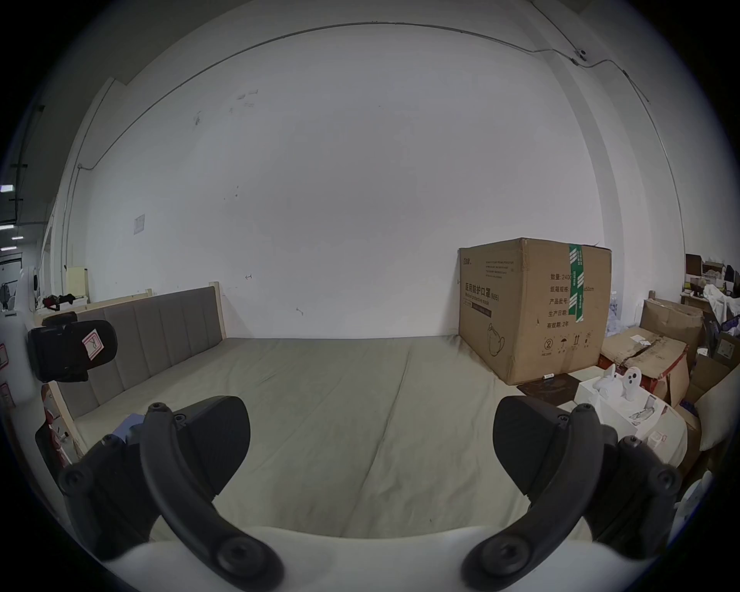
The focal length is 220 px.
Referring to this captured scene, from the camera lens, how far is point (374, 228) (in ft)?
3.804

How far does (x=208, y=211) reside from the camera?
1.179 m

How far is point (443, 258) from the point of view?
1165mm

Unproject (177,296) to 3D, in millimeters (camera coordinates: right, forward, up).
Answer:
(-1007, 856, -1)

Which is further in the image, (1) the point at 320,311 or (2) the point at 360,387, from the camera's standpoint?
(1) the point at 320,311

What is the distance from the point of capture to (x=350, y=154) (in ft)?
3.617

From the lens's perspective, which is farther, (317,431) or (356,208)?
(356,208)

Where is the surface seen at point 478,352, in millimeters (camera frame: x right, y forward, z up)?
(501, 914, -261)

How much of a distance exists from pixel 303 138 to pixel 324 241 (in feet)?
2.295

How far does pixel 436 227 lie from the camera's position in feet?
3.749

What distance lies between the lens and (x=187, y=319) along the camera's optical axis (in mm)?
919

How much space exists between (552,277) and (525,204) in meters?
0.832

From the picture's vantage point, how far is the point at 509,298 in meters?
0.655

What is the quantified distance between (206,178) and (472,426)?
1.992 m

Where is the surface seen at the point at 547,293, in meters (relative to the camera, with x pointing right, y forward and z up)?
(0.583, 0.563, 0.008)

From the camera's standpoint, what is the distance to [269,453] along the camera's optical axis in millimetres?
385

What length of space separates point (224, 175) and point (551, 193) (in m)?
2.244

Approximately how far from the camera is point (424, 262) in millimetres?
1173

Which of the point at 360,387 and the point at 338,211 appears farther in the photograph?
the point at 338,211

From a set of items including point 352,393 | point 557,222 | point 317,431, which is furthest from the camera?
point 557,222

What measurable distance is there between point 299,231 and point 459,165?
1.022 meters

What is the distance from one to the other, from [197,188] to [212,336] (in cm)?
108.7

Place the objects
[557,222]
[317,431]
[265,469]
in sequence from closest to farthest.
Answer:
1. [265,469]
2. [317,431]
3. [557,222]
